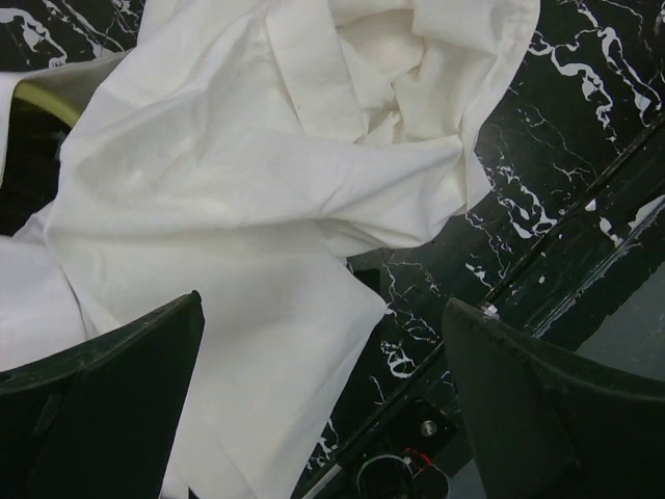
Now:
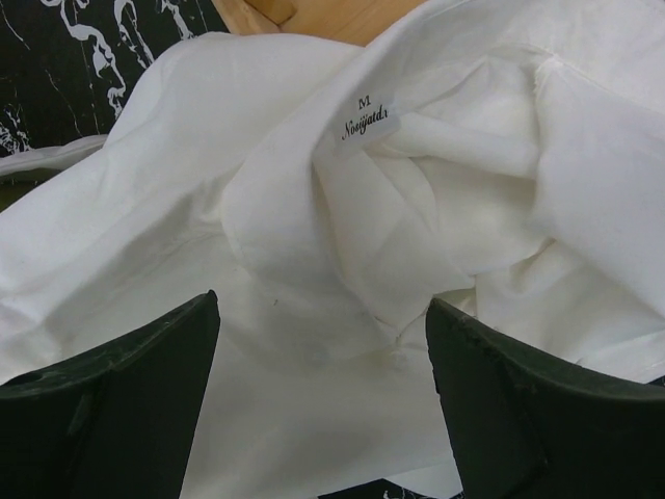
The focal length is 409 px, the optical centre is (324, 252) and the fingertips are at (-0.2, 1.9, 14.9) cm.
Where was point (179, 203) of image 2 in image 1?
[247, 26]
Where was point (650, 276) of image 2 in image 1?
[481, 31]
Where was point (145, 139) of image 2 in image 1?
[197, 8]
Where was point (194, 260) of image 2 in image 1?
[247, 85]
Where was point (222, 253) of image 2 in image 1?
[262, 78]
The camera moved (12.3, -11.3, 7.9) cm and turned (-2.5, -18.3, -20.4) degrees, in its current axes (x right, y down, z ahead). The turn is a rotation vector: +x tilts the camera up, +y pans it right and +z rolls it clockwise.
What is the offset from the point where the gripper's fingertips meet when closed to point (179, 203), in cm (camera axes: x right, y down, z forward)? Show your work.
Match in image 1: (247, 26)
Lens distortion: small
With the camera's turn undone = (247, 26) rotated by (2.5, 18.3, 20.4) degrees = (467, 7)
Shift in x = 467 - 179 = 288 px
Pixels from centre = 467 - 324 = 143 px
Depth = (focal length * move right - pixels from centre * move ahead) / shift = (409 * 12.3 - 143 * 7.9) / 288 = (5030.7 - 1129.7) / 288 = 3901 / 288 = 13.5 cm
Right of the camera = (x - centre x) * depth / focal length = (179 - 324) * 13.5 / 409 = -4.8 cm
Down from the camera = (y - centre y) * depth / focal length = (203 - 252) * 13.5 / 409 = -1.6 cm
Offset = (right, down, depth) - fingertips = (-4.8, -1.6, 13.5) - (-0.2, 1.9, 14.9) = (-4.6, -3.5, -1.4) cm
Would closing now pinch that exact spot? no
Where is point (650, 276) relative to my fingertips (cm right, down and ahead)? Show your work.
Match in image 1: (481, 31)
Lens distortion: small
With the camera's turn undone = (481, 31) rotated by (2.5, 18.3, 20.4) degrees = (762, 64)
Shift in y = 64 - 276 = -212 px
Pixels from centre = 64 - 252 = -188 px
Depth = (focal length * move down - pixels from centre * move ahead) / shift = (409 * (-11.3) - (-188) * 7.9) / (-212) = (-4621.7 - (-1485.2)) / (-212) = -3136.5 / (-212) = 14.8 cm
Right of the camera: about 12.0 cm
Down from the camera: about 0.9 cm
Offset = (right, down, depth) - fingertips = (12.0, 0.9, 14.8) - (-0.2, 1.9, 14.9) = (12.2, -1.0, -0.1) cm
Would closing now pinch that exact spot? no
